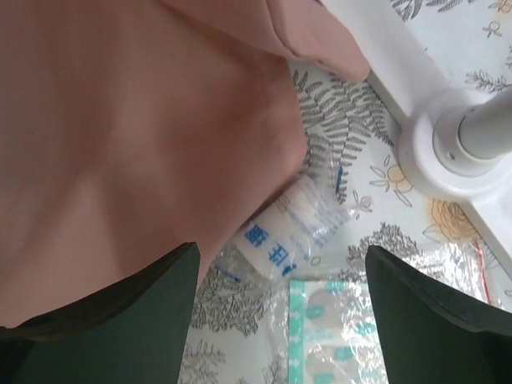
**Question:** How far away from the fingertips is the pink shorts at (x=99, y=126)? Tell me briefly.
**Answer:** Right now, the pink shorts at (x=99, y=126) is 13.1 cm from the gripper tips.

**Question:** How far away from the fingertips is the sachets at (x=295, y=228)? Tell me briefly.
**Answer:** Right now, the sachets at (x=295, y=228) is 3.4 cm from the gripper tips.

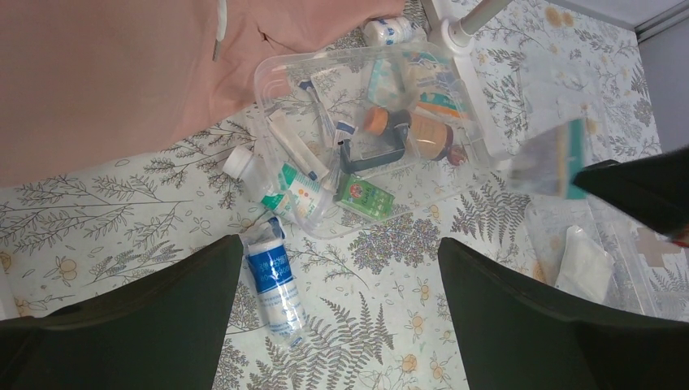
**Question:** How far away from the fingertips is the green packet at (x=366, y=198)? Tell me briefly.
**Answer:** Right now, the green packet at (x=366, y=198) is 22.1 cm from the gripper tips.

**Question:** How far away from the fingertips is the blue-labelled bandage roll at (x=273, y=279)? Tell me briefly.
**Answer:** Right now, the blue-labelled bandage roll at (x=273, y=279) is 17.2 cm from the gripper tips.

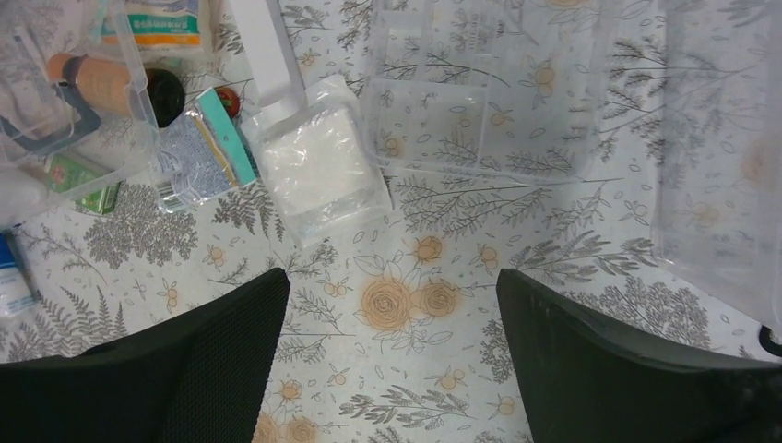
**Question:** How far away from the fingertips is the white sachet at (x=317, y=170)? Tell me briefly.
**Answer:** Right now, the white sachet at (x=317, y=170) is 16.8 cm from the gripper tips.

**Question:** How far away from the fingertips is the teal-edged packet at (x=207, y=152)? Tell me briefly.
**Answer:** Right now, the teal-edged packet at (x=207, y=152) is 24.0 cm from the gripper tips.

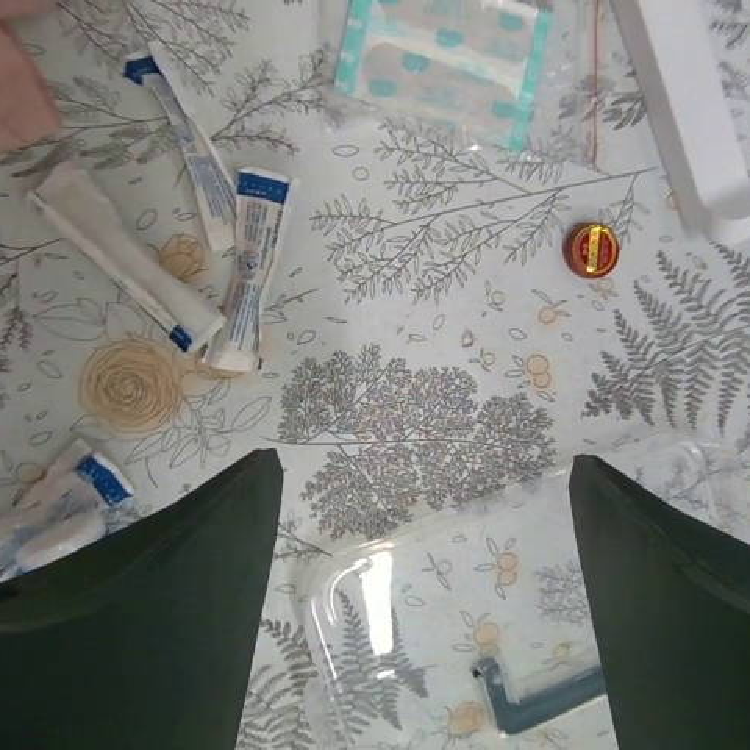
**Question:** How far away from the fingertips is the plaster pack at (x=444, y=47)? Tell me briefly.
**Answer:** Right now, the plaster pack at (x=444, y=47) is 21.8 cm from the gripper tips.

